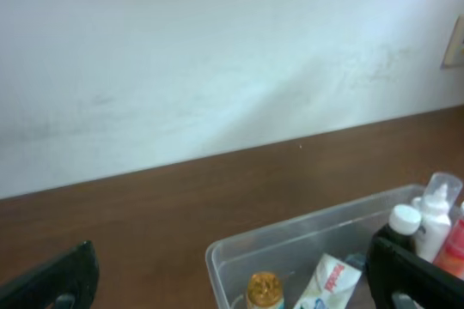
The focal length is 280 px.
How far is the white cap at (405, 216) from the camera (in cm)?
34.0
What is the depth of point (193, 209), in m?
0.511
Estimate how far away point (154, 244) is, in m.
0.447
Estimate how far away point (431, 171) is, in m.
0.579
